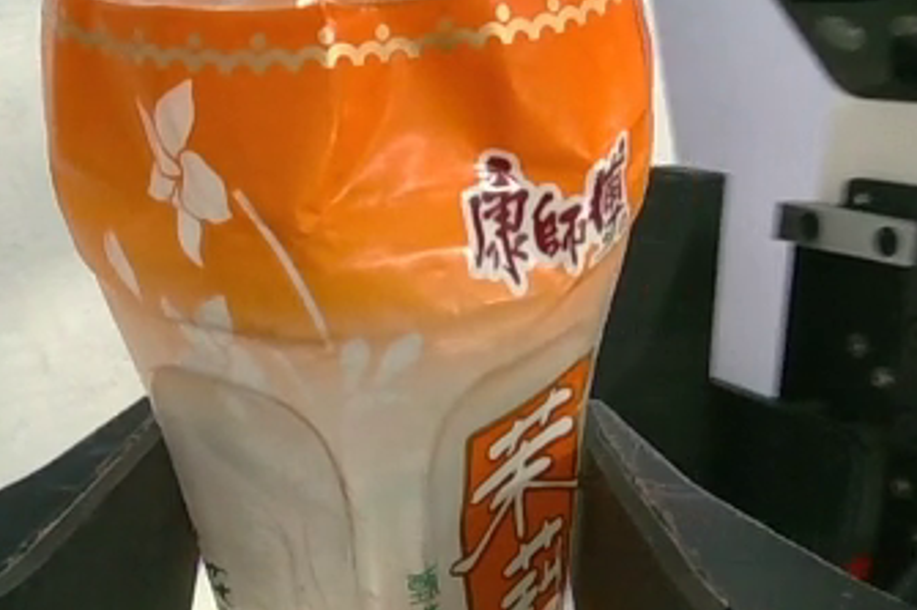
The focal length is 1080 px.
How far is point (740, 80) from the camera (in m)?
0.763
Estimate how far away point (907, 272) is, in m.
0.218
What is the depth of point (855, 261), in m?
0.230
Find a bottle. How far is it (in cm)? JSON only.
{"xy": [349, 39], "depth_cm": 8.3}
